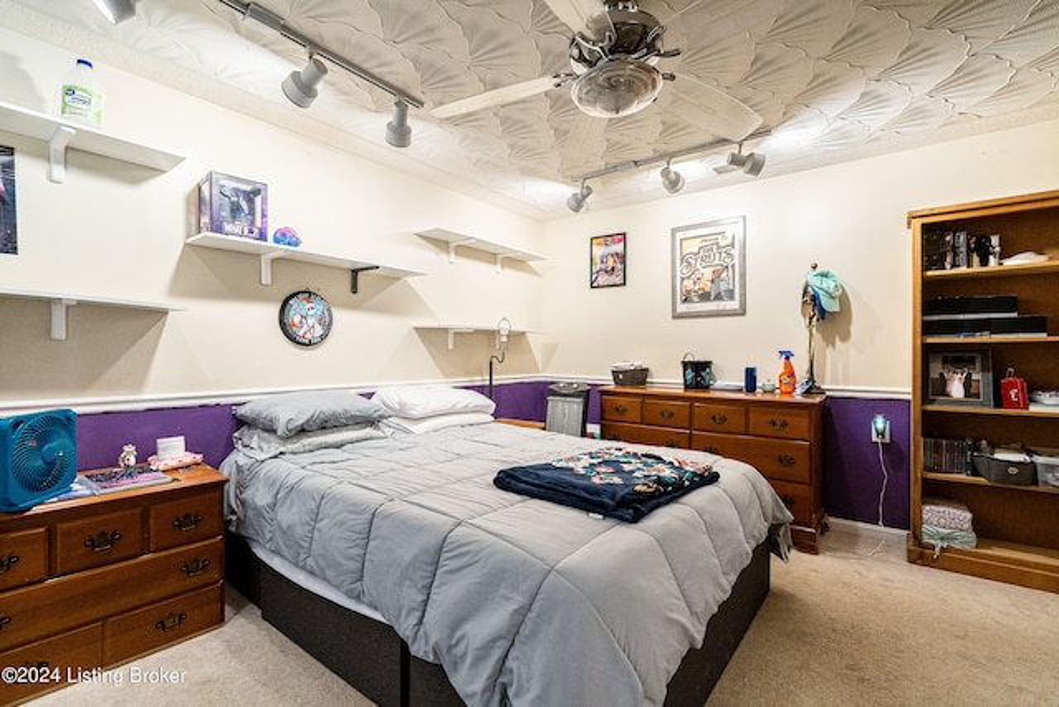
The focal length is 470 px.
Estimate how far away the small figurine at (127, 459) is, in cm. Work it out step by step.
Edges: (134, 444), (123, 473)
Physical span: about 14.4 cm
Span in pixels = sqrt((134 - 123)^2 + (473 - 444)^2) = 31 px
Depth = focal length * physical span / span in pixels = 470 * 14.4 / 31 = 218.3 cm
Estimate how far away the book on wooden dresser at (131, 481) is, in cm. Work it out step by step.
Edges: (80, 485), (162, 472)
Physical span: about 36.3 cm
Span in pixels = sqrt((162 - 80)^2 + (485 - 472)^2) = 83 px
Depth = focal length * physical span / span in pixels = 470 * 36.3 / 83 = 205.6 cm
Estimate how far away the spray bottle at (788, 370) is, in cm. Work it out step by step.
Edges: (788, 350), (786, 396)
Physical span: about 33.2 cm
Span in pixels = sqrt((788 - 786)^2 + (396 - 350)^2) = 46 px
Depth = focal length * physical span / span in pixels = 470 * 33.2 / 46 = 339.2 cm
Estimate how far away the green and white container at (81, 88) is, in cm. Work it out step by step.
Edges: (82, 58), (82, 124)
Physical span: about 28.6 cm
Span in pixels = 124 - 58 = 66 px
Depth = focal length * physical span / span in pixels = 470 * 28.6 / 66 = 203.7 cm
